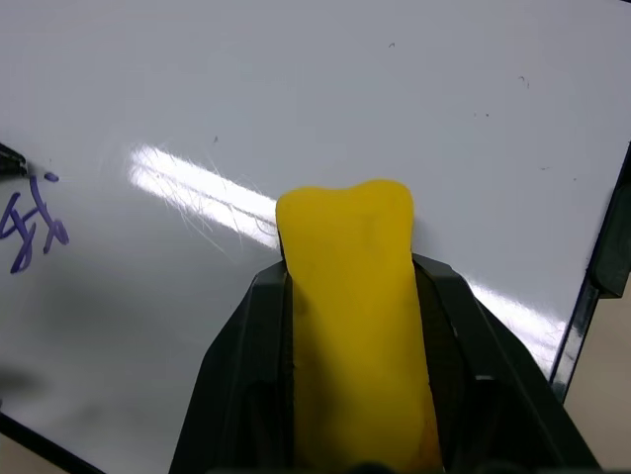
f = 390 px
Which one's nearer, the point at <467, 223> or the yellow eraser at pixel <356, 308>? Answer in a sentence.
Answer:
The closer one is the yellow eraser at pixel <356, 308>.
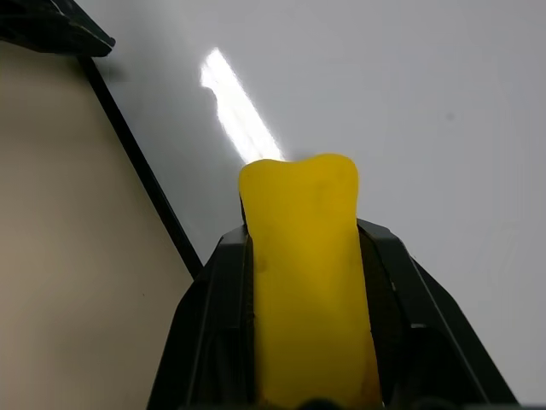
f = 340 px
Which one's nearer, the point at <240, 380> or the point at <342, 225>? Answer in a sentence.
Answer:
The closer one is the point at <240, 380>.
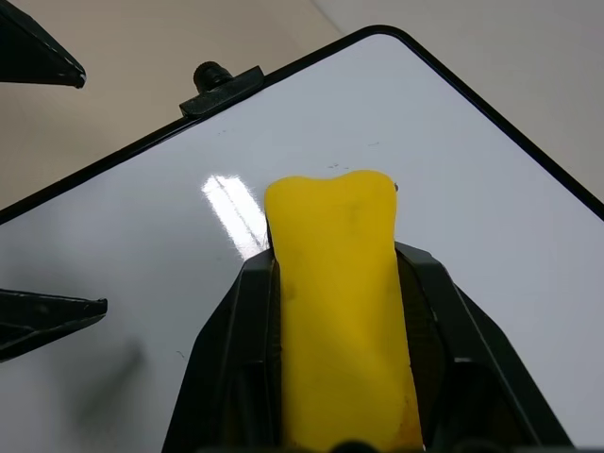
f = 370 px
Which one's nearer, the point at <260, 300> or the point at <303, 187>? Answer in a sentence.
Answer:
The closer one is the point at <260, 300>.
